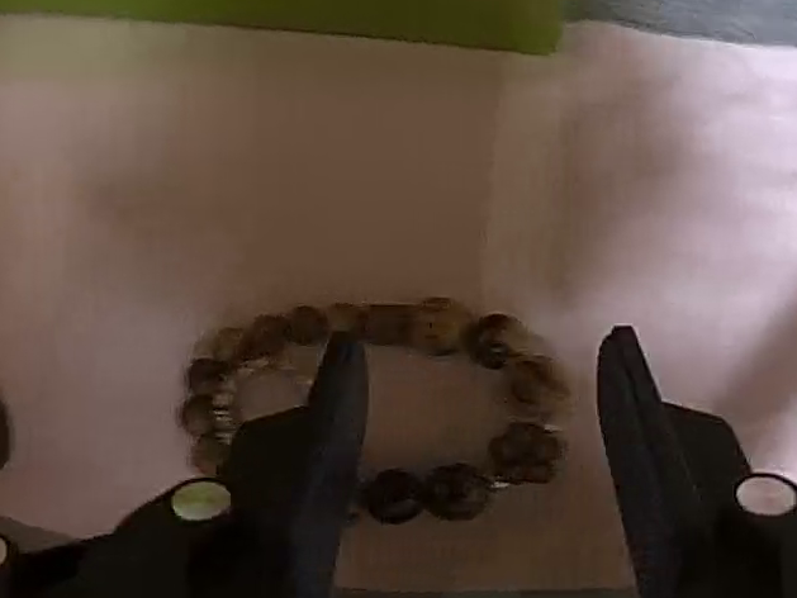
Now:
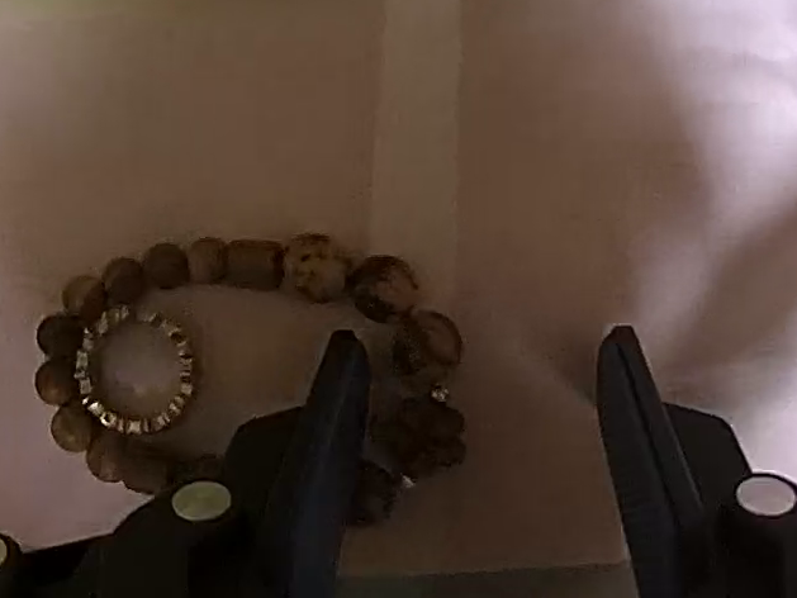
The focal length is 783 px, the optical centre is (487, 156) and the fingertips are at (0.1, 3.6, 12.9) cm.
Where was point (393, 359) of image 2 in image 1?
[505, 393]
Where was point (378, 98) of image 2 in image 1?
[491, 191]
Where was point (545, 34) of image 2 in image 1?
[629, 146]
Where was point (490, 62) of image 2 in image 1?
[583, 168]
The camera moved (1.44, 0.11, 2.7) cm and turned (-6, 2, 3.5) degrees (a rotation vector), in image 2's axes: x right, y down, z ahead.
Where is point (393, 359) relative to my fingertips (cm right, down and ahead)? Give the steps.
Same point in image 1: (505, 393)
Lens distortion: small
Without the rotation = (505, 393) rotated by (6, -2, -3.5) degrees = (489, 305)
Disparity in x = 489 - 393 = 96 px
Pixels from centre = 489 - 487 = 2 px
Depth = (focal length * move right - pixels from centre * move ahead) / disparity = (783 * 1.44 - 2 * 2.7) / 96 = (1127.52 - 5.4) / 96 = 1122.12 / 96 = 11.7 cm
Right of the camera = (x - centre x) * depth / focal length = (393 - 487) * 11.7 / 783 = -1.4 cm
Down from the camera = (y - centre y) * depth / focal length = (359 - 156) * 11.7 / 783 = 3.0 cm
Offset = (right, down, depth) - fingertips = (-1.4, 3.0, 11.7) - (0.1, 3.6, 12.9) = (-1.5, -0.6, -1.2) cm
Would closing now pinch that exact spot? yes
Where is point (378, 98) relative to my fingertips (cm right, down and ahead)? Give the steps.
Same point in image 1: (491, 191)
Lens distortion: small
Without the rotation = (491, 191) rotated by (6, -2, -3.5) degrees = (463, 109)
Disparity in x = 463 - 378 = 85 px
Pixels from centre = 463 - 487 = -24 px
Depth = (focal length * move right - pixels from centre * move ahead) / disparity = (783 * 1.44 - (-24) * 2.7) / 85 = (1127.52 - (-64.8)) / 85 = 1192.32 / 85 = 14.0 cm
Right of the camera = (x - centre x) * depth / focal length = (378 - 487) * 14.0 / 783 = -1.9 cm
Down from the camera = (y - centre y) * depth / focal length = (98 - 156) * 14.0 / 783 = -1.0 cm
Offset = (right, down, depth) - fingertips = (-1.9, -1.0, 14.0) - (0.1, 3.6, 12.9) = (-2.0, -4.6, 1.1) cm
Would closing now pinch that exact spot? no
